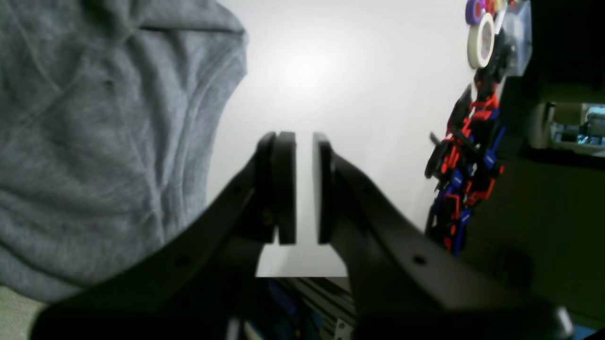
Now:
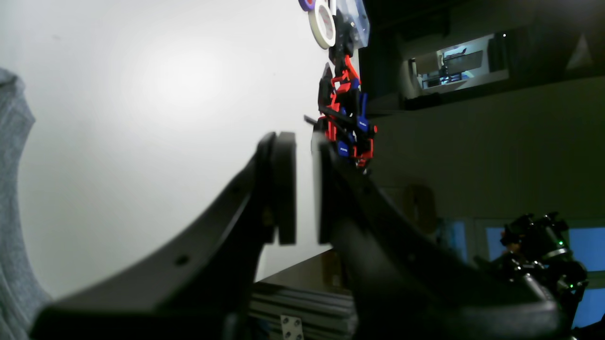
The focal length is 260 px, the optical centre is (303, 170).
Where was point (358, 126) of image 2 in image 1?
[484, 160]
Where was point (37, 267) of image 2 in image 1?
[202, 191]
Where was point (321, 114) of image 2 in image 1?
[447, 136]
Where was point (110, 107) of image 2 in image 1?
[287, 76]
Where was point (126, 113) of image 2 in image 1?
[296, 85]
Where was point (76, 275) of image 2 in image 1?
hidden
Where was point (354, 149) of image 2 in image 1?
[468, 184]
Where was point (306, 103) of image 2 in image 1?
[437, 120]
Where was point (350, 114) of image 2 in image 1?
[477, 145]
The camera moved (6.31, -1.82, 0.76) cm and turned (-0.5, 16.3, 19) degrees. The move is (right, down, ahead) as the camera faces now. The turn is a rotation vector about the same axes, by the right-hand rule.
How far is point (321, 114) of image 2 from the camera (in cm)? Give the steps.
Same point in image 1: (447, 136)
Lens distortion: small
With the camera's turn undone = (447, 136) rotated by (0.5, -16.3, -19) degrees = (346, 108)
Parallax in x = 346 - 321 = 25 px
Pixels from centre = 346 - 303 = 43 px
Depth = (focal length * move right - pixels from centre * move ahead) / parallax = (260 * 6.31 - 43 * 0.76) / 25 = (1640.6 - 32.68) / 25 = 1607.92 / 25 = 64.3 cm
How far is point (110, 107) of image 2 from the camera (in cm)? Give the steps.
Same point in image 1: (287, 76)
Lens distortion: small
With the camera's turn undone = (287, 76) rotated by (0.5, -16.3, -19) degrees = (177, 90)
Parallax in x = 177 - 110 = 67 px
Pixels from centre = 177 - 303 = -126 px
Depth = (focal length * move right - pixels from centre * move ahead) / parallax = (260 * 6.31 - (-126) * 0.76) / 67 = (1640.6 - (-95.76)) / 67 = 1736.36 / 67 = 25.9 cm
